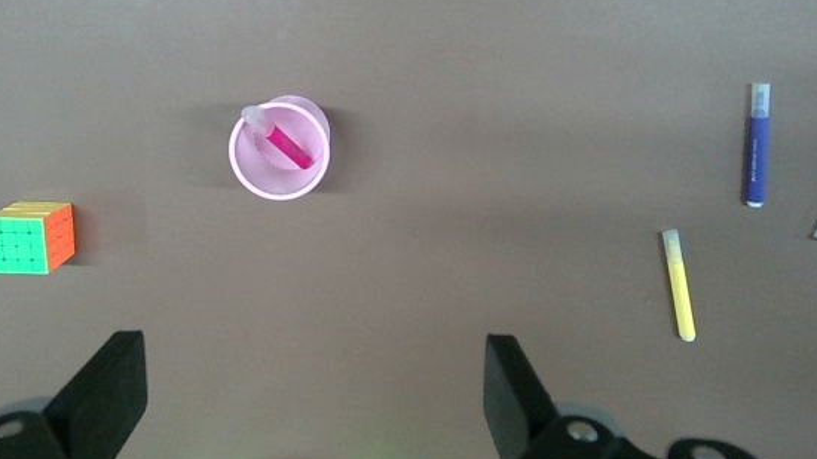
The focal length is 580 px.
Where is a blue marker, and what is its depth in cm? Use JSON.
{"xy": [758, 141], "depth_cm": 59.1}
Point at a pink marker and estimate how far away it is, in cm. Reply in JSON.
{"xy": [256, 119], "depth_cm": 50.0}
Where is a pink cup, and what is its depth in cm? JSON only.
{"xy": [263, 168], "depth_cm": 58.2}
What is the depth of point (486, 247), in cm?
62.8
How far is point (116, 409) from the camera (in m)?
0.132
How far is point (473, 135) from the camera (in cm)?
60.5
